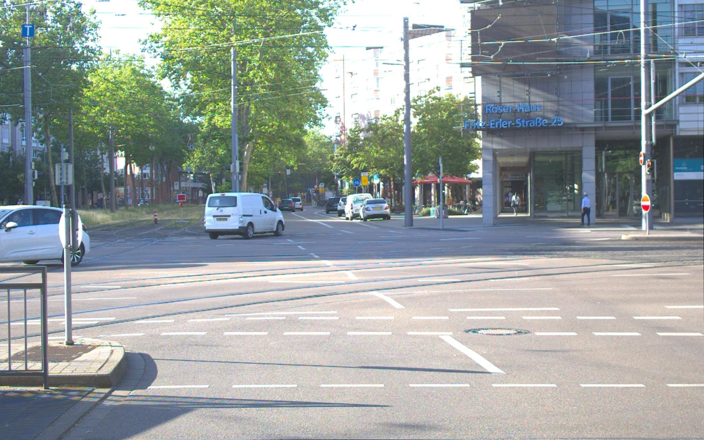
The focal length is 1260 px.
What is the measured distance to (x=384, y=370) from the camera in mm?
11320

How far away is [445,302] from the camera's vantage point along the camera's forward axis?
1835cm

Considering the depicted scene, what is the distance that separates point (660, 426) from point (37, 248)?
2312 cm

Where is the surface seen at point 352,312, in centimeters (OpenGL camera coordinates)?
(3, -130, -1687)

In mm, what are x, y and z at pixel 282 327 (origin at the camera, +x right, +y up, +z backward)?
(-807, -1333, -15104)

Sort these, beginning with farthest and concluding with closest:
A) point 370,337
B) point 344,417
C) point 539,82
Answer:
1. point 539,82
2. point 370,337
3. point 344,417

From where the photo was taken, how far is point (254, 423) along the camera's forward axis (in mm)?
8685

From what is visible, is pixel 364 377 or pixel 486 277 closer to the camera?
pixel 364 377

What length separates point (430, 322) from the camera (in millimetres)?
15468

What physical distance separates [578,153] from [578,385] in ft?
193

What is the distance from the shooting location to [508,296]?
19.2m

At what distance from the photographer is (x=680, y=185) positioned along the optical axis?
63.1 m

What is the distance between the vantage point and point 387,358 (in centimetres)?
1200

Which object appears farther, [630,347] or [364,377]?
[630,347]

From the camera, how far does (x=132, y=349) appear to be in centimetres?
1280

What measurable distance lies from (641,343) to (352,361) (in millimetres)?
3457

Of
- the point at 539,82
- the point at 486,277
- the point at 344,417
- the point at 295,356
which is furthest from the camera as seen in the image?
the point at 539,82

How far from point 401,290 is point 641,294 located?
3.97 metres

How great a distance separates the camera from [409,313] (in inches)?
660

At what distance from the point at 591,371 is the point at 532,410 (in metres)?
2.24

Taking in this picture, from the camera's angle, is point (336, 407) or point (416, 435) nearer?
point (416, 435)

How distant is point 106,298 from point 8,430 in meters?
11.7

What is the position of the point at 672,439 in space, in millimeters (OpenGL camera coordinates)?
(2078, -1430, -8089)
